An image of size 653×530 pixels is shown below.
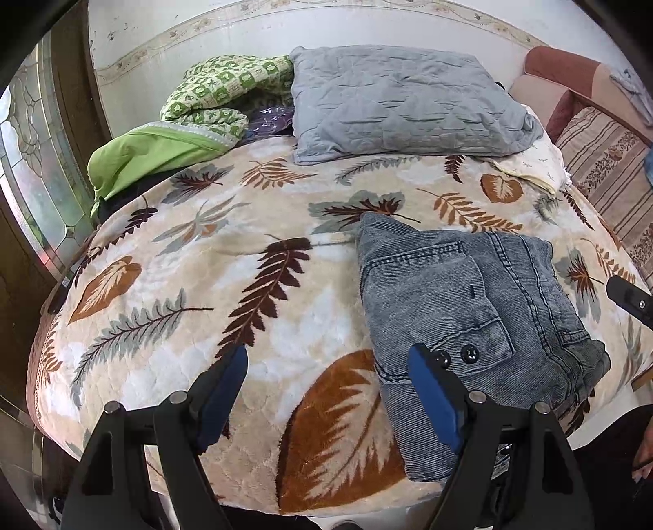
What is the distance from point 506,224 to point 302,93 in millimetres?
516

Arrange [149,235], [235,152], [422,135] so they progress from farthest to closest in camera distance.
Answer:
[235,152], [422,135], [149,235]

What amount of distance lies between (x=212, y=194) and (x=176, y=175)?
12.5cm

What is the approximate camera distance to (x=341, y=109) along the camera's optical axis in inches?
17.19

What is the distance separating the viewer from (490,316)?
0.16m

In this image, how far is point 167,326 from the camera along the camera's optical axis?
22.3cm

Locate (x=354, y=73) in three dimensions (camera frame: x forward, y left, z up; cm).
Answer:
(44.8, -7.1, 49.8)

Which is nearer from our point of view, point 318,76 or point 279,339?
point 279,339

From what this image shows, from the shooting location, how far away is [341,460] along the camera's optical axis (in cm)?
14.9

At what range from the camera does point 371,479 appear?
0.14 meters

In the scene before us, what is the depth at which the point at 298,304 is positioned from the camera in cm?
24.0

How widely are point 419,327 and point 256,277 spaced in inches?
6.95

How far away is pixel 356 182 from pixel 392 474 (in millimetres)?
420

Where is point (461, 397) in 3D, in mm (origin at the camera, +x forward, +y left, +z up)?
(71, -48, -41)

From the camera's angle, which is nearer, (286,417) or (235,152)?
(286,417)

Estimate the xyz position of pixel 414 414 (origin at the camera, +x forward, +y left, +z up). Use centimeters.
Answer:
(13.6, -5.7, -8.5)

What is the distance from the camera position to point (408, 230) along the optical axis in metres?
0.23

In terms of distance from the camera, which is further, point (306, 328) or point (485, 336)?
point (306, 328)

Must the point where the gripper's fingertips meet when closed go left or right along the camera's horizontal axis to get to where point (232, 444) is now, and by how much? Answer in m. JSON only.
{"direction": "left", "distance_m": 0.072}

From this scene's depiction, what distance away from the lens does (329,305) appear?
0.778 ft

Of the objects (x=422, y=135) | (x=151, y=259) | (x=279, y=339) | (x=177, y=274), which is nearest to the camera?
(x=279, y=339)

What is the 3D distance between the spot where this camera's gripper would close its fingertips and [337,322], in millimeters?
94

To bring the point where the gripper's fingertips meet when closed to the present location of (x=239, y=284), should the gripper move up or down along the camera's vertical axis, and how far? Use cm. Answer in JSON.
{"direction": "up", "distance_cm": 3.0}

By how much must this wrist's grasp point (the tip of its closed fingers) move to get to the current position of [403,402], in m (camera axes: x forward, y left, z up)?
(0.014, -0.051, -0.045)

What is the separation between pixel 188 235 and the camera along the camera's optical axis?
0.34 m

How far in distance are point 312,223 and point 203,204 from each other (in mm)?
228

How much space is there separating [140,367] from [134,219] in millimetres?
358
